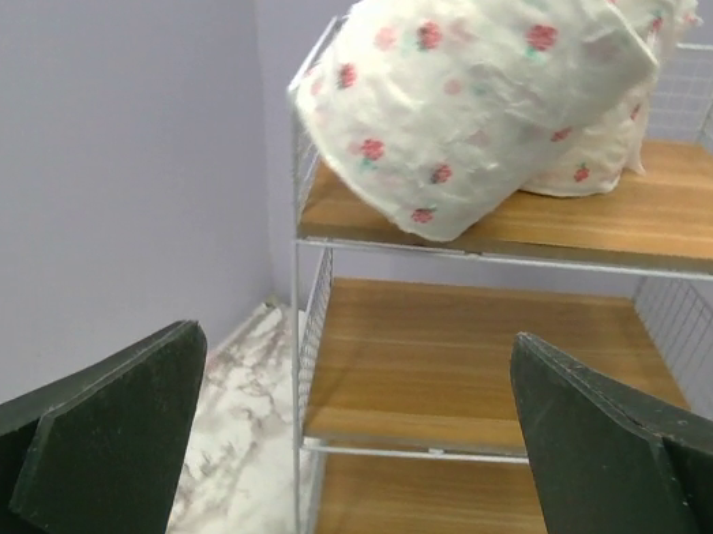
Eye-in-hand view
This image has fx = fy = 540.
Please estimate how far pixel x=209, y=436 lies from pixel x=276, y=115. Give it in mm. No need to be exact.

I get 434 mm.

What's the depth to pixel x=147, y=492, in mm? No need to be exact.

It's about 114 mm away.

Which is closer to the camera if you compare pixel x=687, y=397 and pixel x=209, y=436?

Pixel x=687, y=397, I think.

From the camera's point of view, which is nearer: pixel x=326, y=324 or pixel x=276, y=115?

Pixel x=326, y=324 sits closer.

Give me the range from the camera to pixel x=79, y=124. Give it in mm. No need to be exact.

Depth: 514 mm.

